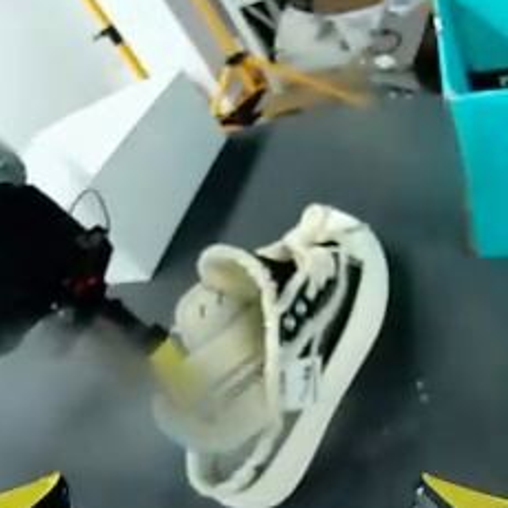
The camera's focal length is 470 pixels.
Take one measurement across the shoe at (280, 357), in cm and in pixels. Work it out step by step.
True size ≈ 13.8 cm
Endpoints: (177, 306), (345, 390)
Size in pixels = √((345 − 177)² + (390 − 306)²) = 188 px
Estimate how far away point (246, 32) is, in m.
2.176
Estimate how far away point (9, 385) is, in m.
0.590
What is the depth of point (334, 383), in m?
0.337
